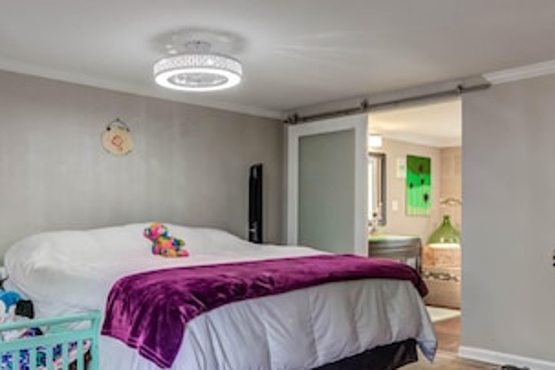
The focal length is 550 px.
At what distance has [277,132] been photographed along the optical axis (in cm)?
580

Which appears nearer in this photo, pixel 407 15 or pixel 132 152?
pixel 407 15

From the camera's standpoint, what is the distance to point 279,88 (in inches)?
189

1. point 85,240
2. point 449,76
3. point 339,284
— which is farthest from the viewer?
point 449,76

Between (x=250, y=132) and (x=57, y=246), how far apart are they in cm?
249

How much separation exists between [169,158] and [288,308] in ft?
7.98

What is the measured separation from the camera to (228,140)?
5.27 meters

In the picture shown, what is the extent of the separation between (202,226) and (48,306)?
7.32 feet

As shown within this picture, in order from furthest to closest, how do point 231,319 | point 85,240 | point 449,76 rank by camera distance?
1. point 449,76
2. point 85,240
3. point 231,319

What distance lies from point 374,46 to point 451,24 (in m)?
0.51

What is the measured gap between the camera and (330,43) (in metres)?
3.57

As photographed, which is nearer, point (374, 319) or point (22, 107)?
point (374, 319)

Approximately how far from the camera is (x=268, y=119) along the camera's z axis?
5699 mm

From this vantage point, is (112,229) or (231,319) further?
(112,229)

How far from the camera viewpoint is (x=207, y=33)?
10.8ft

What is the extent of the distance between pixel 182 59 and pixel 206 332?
1.59m

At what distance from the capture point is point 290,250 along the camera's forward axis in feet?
13.2

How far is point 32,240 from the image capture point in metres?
3.50

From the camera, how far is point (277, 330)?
8.60 feet

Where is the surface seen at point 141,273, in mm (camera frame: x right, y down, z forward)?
(-684, 445, 2656)

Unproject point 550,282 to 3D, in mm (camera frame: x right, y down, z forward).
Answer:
(1870, 700, 4095)

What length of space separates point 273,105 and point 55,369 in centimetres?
356

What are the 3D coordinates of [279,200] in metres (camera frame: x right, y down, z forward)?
(-0.01, 0.17, 5.79)
